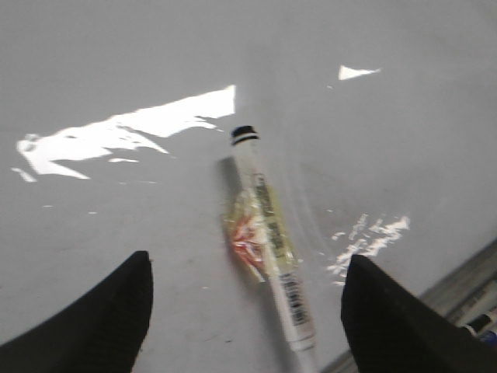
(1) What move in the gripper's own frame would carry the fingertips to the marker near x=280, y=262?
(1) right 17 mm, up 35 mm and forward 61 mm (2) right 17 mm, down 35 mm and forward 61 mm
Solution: (2) right 17 mm, down 35 mm and forward 61 mm
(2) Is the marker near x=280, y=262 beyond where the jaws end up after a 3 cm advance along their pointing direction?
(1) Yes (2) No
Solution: (1) Yes
